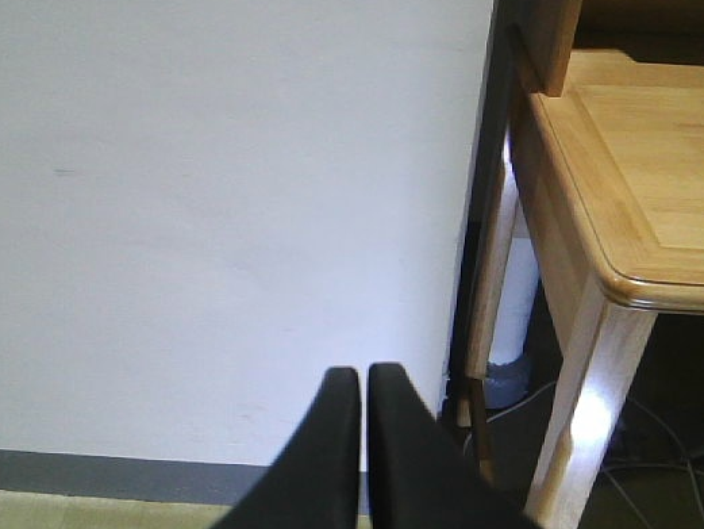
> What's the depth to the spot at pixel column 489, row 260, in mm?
About 1066 millimetres.
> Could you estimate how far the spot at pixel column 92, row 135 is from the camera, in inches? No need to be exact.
Roughly 29 inches.
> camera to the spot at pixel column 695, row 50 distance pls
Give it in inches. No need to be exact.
I'd estimate 31 inches.
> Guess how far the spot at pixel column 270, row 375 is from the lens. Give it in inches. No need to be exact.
I'd say 37 inches.
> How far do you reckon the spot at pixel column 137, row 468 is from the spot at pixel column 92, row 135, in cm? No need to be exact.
Approximately 57 centimetres.
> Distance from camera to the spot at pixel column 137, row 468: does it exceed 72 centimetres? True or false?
True.
